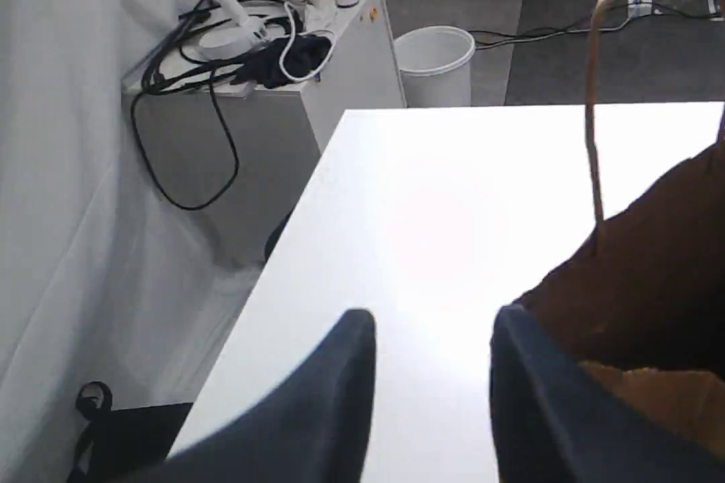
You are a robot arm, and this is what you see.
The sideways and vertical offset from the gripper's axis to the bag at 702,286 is 14.4 centimetres right and 7.7 centimetres down.
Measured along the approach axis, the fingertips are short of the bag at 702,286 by 17.6 centimetres.
